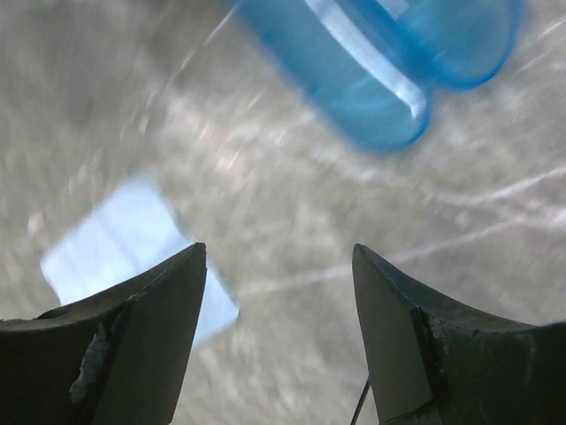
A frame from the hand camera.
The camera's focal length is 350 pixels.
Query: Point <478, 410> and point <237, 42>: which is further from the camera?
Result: Point <237, 42>
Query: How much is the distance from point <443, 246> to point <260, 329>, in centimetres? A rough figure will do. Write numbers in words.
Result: Fourteen centimetres
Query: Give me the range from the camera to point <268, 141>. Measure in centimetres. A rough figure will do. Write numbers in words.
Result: Twenty-four centimetres
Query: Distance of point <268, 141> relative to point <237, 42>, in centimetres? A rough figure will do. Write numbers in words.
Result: Seven centimetres
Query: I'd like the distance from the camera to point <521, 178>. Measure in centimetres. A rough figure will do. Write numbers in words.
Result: Twenty-one centimetres
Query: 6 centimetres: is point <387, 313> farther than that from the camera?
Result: Yes
